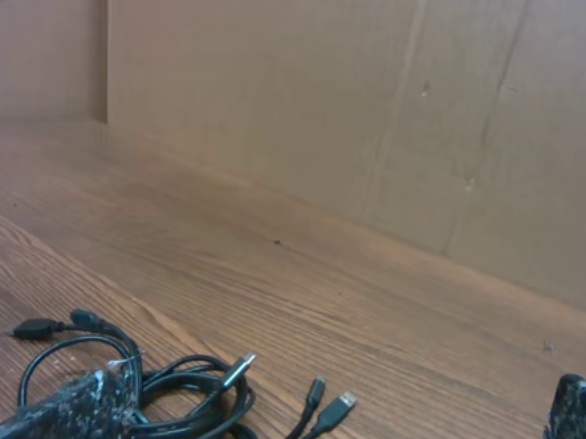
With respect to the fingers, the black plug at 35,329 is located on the left.
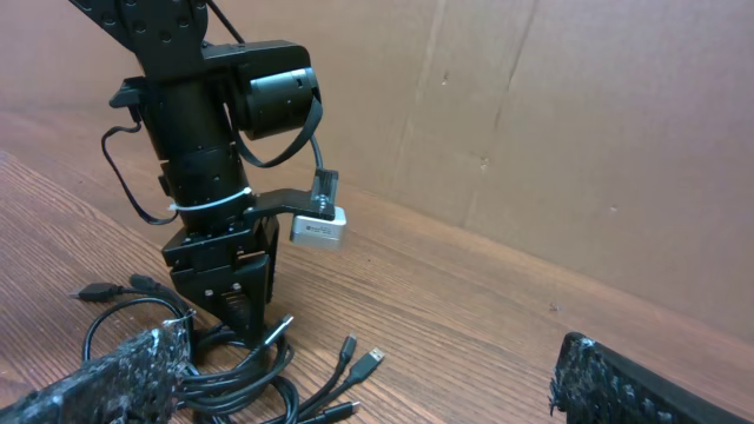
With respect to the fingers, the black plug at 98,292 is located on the left.
